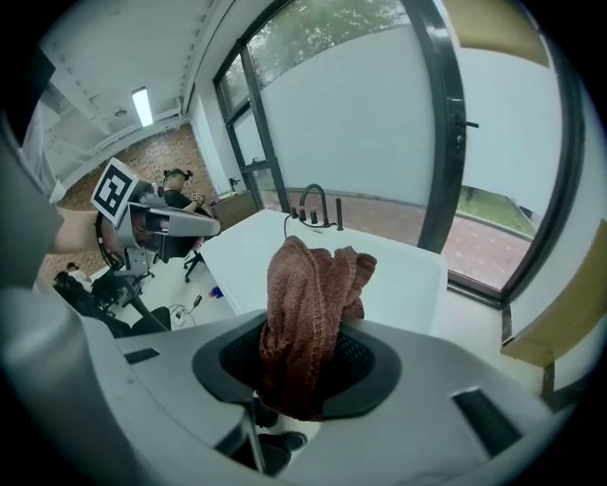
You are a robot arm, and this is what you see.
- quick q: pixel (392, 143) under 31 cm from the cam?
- No.
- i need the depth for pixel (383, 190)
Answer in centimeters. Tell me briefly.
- Pixel (383, 190) sits 92 cm from the camera.
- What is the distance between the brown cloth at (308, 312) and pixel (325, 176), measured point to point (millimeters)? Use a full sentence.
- The Euclidean distance from the brown cloth at (308, 312) to pixel (325, 176) measures 1291 mm.
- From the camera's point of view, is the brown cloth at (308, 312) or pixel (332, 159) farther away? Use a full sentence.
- Measured from the camera, the farther of pixel (332, 159) and the brown cloth at (308, 312) is pixel (332, 159).
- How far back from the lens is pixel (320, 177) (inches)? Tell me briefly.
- Looking through the camera, pixel (320, 177) is about 49 in away.
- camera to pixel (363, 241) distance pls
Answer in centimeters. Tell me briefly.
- The distance between the lens and pixel (363, 241) is 69 cm.
